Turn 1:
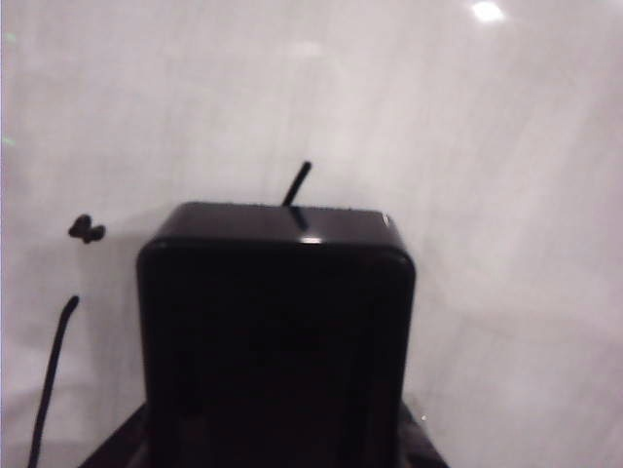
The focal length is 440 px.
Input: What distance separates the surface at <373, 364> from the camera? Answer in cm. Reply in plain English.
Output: The distance from the camera to the surface at <373, 364> comes out to 9.4 cm.
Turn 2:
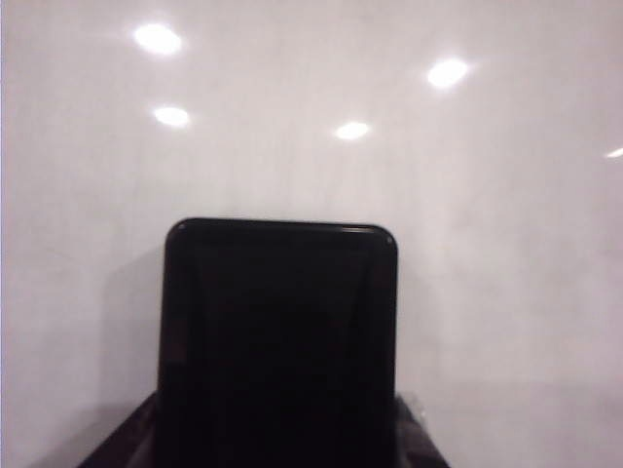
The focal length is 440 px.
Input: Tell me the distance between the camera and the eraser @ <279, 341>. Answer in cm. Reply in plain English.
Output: The scene depth at the eraser @ <279, 341> is 9.9 cm.
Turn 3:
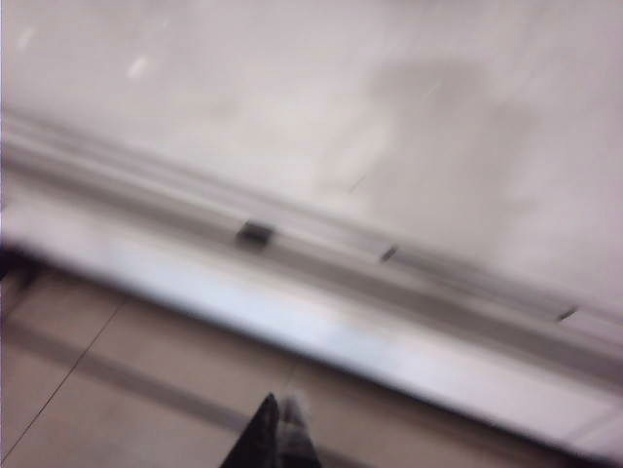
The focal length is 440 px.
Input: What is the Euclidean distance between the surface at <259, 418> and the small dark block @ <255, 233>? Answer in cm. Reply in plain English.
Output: The estimated distance from the small dark block @ <255, 233> to the surface at <259, 418> is 41.6 cm.
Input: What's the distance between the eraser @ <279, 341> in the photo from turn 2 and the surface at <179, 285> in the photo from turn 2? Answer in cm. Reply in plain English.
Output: The actual distance between the eraser @ <279, 341> in the photo from turn 2 and the surface at <179, 285> in the photo from turn 2 is close to 2.5 cm.
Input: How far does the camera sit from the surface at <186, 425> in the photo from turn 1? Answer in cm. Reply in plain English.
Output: The camera sees the surface at <186, 425> in the photo from turn 1 at a depth of 9.3 cm.
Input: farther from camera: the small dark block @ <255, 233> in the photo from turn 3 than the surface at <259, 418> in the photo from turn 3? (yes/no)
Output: Yes.
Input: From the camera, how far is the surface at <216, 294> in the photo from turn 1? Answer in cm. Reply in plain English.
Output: The surface at <216, 294> in the photo from turn 1 sits 8.7 cm from the camera.
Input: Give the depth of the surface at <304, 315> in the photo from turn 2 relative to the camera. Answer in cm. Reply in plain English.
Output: The z-distance from the camera to the surface at <304, 315> in the photo from turn 2 is 9.9 cm.
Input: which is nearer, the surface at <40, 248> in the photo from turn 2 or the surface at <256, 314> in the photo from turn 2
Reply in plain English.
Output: Looking at the surface at <40, 248> in the photo from turn 2 and the surface at <256, 314> in the photo from turn 2, the camera sits closer to the surface at <256, 314> in the photo from turn 2.
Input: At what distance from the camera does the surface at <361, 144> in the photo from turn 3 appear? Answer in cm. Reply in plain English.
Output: Judging by eye, the surface at <361, 144> in the photo from turn 3 is 38.4 cm from the camera.
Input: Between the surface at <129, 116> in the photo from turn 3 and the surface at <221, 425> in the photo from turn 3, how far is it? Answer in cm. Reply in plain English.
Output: A straight line from the surface at <221, 425> in the photo from turn 3 to the surface at <129, 116> in the photo from turn 3 would be 108.9 cm long.
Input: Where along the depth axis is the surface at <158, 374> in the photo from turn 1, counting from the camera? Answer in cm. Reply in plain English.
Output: Judging by eye, the surface at <158, 374> in the photo from turn 1 is 8.9 cm from the camera.
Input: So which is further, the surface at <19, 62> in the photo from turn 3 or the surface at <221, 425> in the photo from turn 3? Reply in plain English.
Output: Between the surface at <19, 62> in the photo from turn 3 and the surface at <221, 425> in the photo from turn 3, the one lying at greater depth is the surface at <221, 425> in the photo from turn 3.
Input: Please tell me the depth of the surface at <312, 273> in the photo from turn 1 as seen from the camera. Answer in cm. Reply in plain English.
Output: In camera coordinates, the surface at <312, 273> in the photo from turn 1 has a depth of 8.8 cm.
